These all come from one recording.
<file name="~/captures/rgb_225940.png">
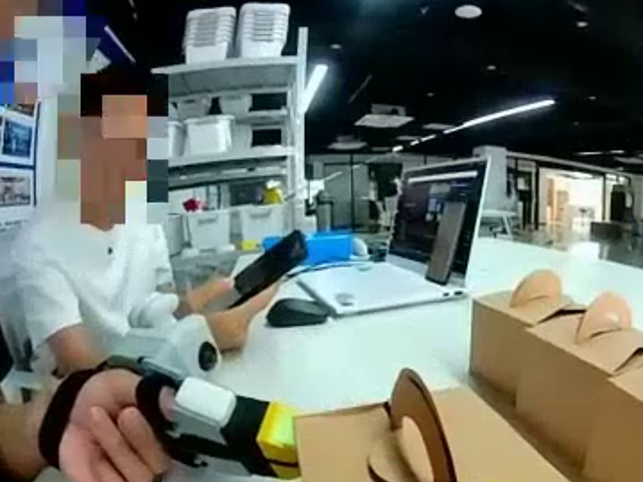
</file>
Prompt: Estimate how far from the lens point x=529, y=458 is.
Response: 0.110 m

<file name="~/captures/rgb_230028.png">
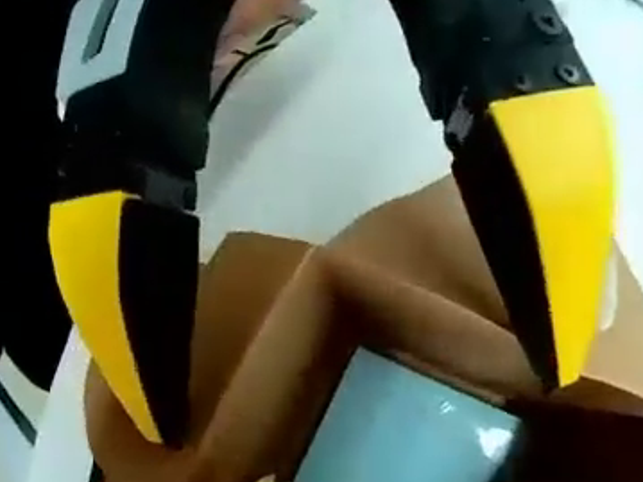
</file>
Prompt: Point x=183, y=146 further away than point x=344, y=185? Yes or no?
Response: no

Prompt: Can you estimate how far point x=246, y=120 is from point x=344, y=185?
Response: 0.071 m

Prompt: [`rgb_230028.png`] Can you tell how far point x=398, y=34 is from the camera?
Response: 0.216 m

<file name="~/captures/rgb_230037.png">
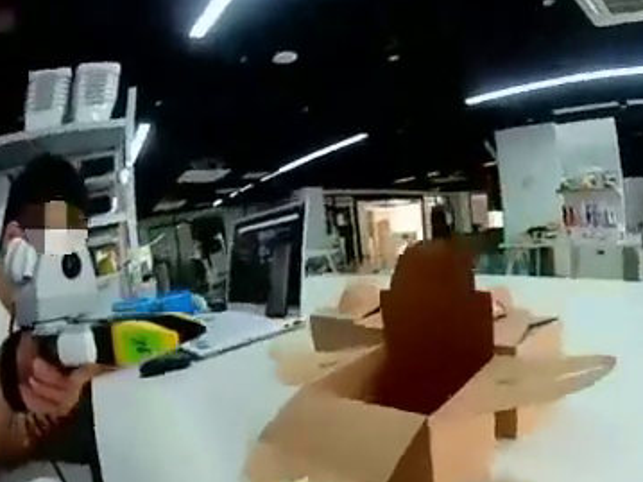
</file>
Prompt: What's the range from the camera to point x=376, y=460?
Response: 0.157 m

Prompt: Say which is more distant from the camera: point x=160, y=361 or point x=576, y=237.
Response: point x=576, y=237

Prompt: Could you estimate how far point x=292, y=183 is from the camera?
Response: 5.671 m

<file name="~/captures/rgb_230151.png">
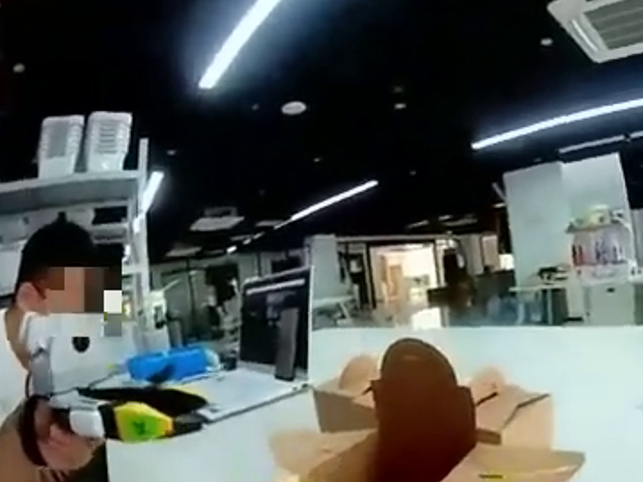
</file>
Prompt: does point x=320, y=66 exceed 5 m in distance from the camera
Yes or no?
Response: no

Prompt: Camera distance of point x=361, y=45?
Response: 2.545 m

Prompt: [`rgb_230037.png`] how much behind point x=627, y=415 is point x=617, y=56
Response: 2.217 m

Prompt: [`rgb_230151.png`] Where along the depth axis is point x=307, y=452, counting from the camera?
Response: 0.269 m

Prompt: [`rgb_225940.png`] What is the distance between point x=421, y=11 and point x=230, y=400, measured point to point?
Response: 3.468 m

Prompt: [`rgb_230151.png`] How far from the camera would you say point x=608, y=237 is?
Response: 2.983 m

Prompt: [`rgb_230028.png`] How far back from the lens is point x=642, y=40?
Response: 0.213 m

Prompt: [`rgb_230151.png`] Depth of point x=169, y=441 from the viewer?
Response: 0.534 m

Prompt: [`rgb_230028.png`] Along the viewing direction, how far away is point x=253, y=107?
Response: 0.202 m

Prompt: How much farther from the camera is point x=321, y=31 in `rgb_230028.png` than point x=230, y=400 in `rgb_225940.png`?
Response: 0.040 m

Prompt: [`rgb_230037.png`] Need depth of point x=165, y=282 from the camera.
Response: 1.424 m

